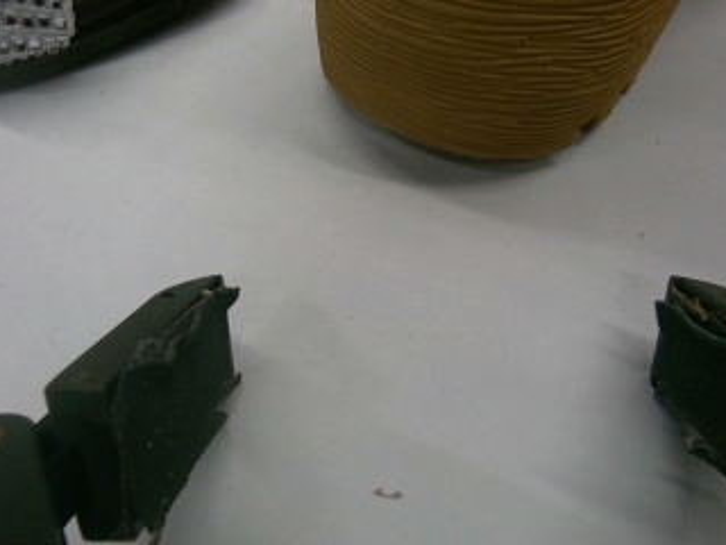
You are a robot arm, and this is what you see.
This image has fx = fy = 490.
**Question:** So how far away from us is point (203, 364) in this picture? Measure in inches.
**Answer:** 3.0 inches

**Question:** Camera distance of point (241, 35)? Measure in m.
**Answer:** 0.162 meters

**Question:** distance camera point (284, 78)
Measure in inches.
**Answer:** 5.9 inches

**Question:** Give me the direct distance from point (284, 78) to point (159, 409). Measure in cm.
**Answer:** 11.4 centimeters

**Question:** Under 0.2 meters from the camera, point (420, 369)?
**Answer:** Yes

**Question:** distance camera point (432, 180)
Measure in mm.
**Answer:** 127 millimeters

